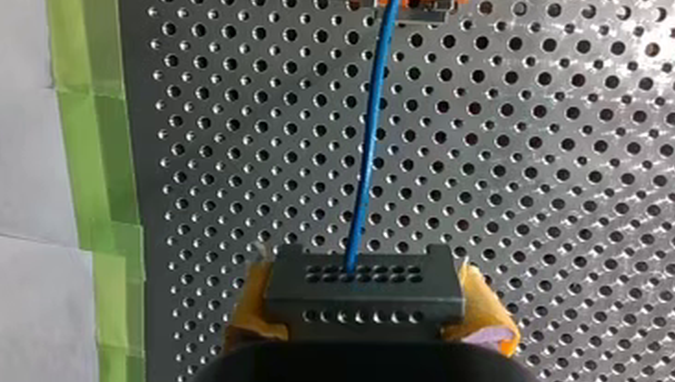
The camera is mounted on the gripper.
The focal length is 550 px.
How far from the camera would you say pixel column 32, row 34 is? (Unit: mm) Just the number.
384
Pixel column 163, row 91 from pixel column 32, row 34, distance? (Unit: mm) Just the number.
95
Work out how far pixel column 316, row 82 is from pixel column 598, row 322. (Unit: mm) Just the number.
257
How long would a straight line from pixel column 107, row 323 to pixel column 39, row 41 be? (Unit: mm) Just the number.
216
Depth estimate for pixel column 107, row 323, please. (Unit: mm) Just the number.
447
